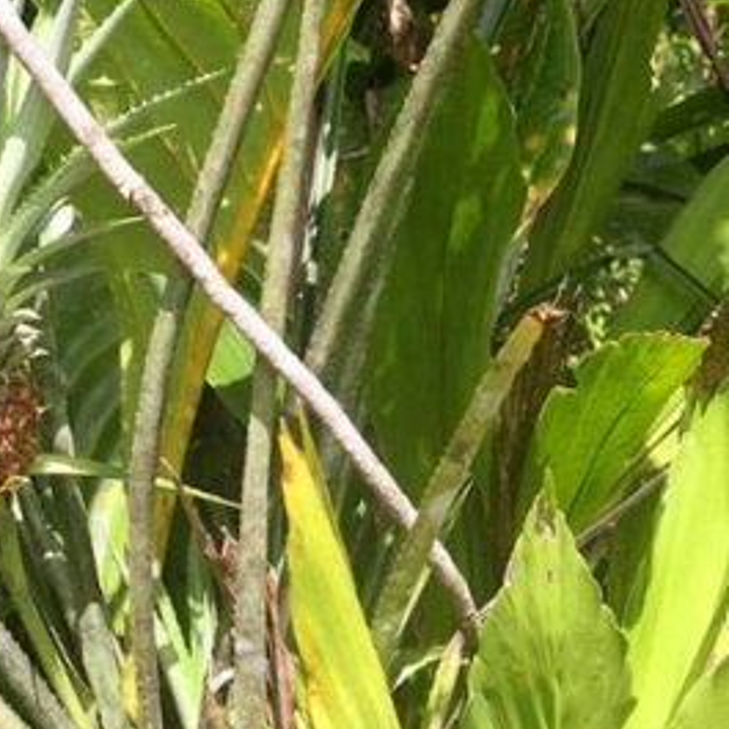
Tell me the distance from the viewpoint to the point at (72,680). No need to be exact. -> 1.92 m
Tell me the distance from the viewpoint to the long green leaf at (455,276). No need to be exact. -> 1.93 m
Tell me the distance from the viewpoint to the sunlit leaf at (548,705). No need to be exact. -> 1.62 m
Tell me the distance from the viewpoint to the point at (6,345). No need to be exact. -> 1.76 m
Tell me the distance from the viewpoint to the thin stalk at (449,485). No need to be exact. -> 1.66 m
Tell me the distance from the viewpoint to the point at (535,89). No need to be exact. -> 1.98 m
